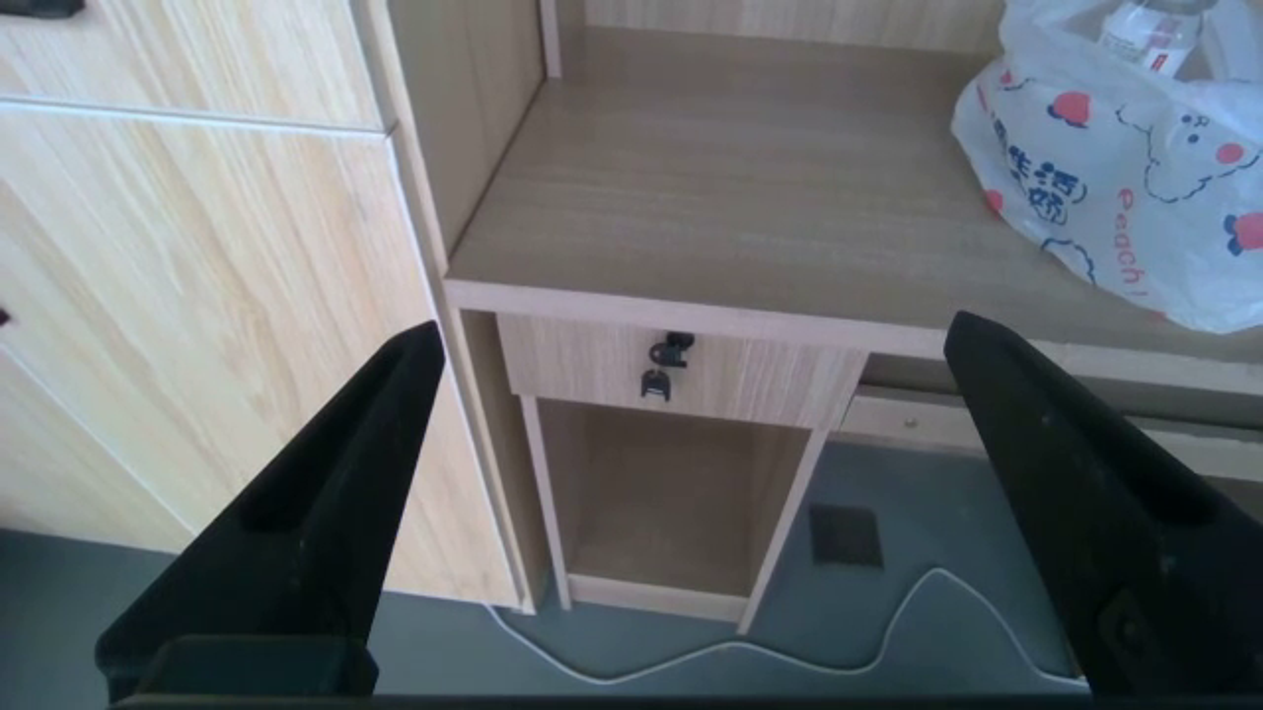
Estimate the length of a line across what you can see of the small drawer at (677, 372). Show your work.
True size ≈ 26.3 cm
Opposite edges: (506, 354), (849, 391)
Size in the image = √((849 - 506)² + (391 - 354)²) = 345 px
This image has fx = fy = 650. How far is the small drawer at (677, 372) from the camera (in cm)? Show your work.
Depth = focal length · true size / size in the image = 650 · 26.3 / 345 = 49.6 cm
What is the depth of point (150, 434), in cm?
64.6
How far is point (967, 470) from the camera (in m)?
1.059
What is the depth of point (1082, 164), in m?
0.415
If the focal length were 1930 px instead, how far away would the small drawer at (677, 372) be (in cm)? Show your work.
Depth = focal length · true size / size in the image = 1930 · 26.3 / 345 = 147.1 cm
